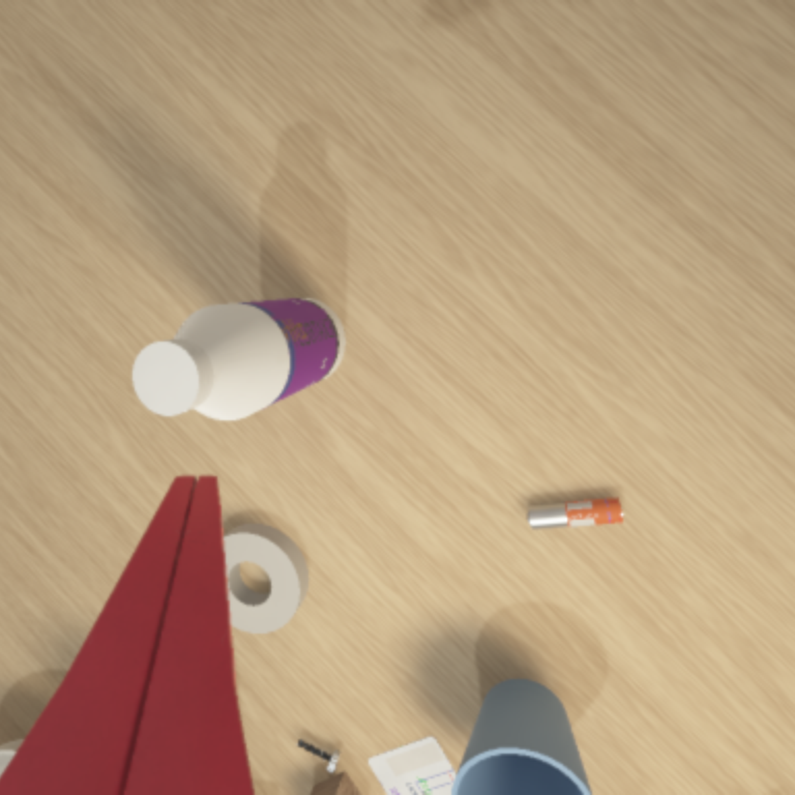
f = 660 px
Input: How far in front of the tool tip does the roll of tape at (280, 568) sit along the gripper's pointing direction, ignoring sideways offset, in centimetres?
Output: 18.3 centimetres.
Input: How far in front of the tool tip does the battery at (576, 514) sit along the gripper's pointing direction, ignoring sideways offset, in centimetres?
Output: 15.9 centimetres.
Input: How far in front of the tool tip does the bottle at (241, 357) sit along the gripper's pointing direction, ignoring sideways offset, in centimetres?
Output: 13.1 centimetres.
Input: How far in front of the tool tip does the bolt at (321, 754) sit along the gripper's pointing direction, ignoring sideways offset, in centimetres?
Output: 12.8 centimetres.
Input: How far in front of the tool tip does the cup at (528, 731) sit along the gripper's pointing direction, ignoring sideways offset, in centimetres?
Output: 7.9 centimetres.
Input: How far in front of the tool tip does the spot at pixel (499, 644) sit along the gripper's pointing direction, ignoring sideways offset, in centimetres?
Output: 14.4 centimetres.
